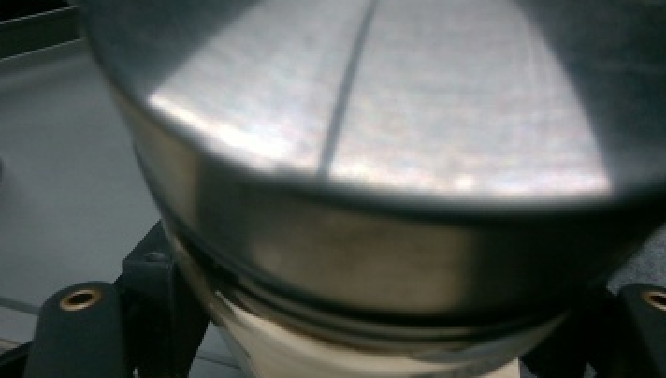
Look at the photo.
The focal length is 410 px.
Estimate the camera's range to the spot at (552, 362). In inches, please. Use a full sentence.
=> The distance between the lens and the spot at (552, 362) is 3.1 in.
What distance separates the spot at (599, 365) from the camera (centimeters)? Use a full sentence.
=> The range from the camera to the spot at (599, 365) is 7.4 cm.
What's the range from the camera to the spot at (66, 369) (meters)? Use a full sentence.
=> Relative to the camera, the spot at (66, 369) sits at a depth of 0.051 m.
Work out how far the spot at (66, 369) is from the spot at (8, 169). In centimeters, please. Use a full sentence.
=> The distance of the spot at (66, 369) from the spot at (8, 169) is about 21.3 cm.
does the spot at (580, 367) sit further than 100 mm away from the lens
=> No.
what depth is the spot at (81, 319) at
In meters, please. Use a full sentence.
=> The spot at (81, 319) sits 0.059 m from the camera.
